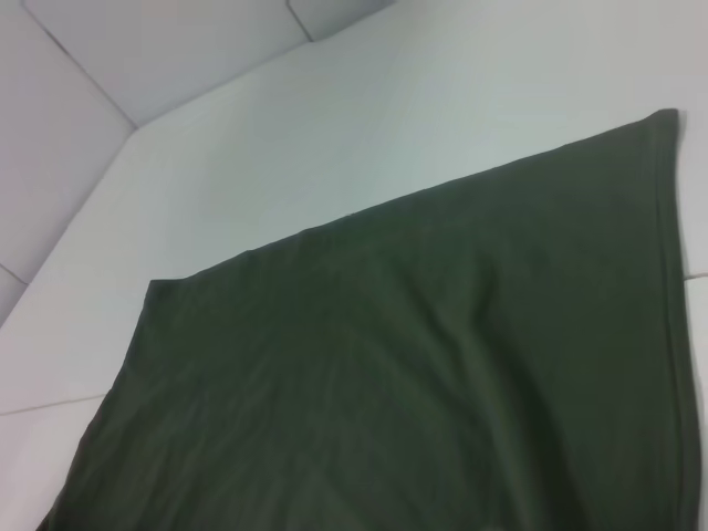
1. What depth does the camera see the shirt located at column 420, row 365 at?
43.7 centimeters.
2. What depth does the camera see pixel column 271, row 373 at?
52.1 centimeters.
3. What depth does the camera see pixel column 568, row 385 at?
36.8 centimeters.
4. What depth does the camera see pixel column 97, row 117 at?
112.4 centimeters.
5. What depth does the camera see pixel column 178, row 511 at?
47.3 centimeters.
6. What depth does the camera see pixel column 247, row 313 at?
59.6 centimeters.
